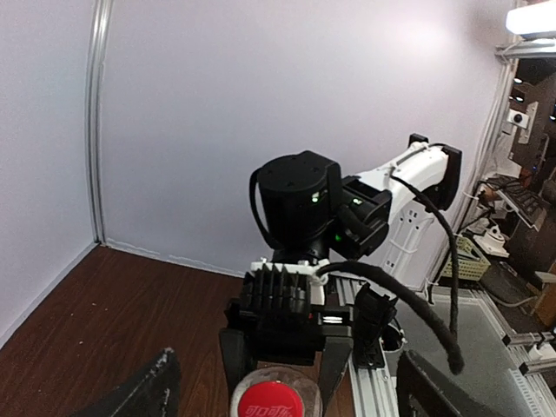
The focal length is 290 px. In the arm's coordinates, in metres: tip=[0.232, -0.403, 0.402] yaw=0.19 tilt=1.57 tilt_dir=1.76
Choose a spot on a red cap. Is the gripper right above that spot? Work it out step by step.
Red cap: pixel (269, 399)
Going straight down, the gripper lands at: (277, 409)
Gap right in the picture: about -0.004 m
Gap up in the picture: about 0.005 m
Picture right, in the arm's axes = (cos(yaw), sin(yaw)) = (cos(0.19), sin(0.19)) = (0.982, 0.189)
Picture up, in the arm's axes = (-sin(yaw), cos(yaw)) = (-0.189, 0.982)
Move = gap right * picture right + gap up * picture up = -0.004 * (0.982, 0.189) + 0.005 * (-0.189, 0.982) = (-0.005, 0.004) m
Goal = tip + move = (0.232, -0.403) + (-0.005, 0.004) = (0.227, -0.399) m
Distance to move = sqrt((-0.005)^2 + 0.004^2) = 0.006 m
Lined up (within 0.02 m)? 0.006 < 0.02, so yes
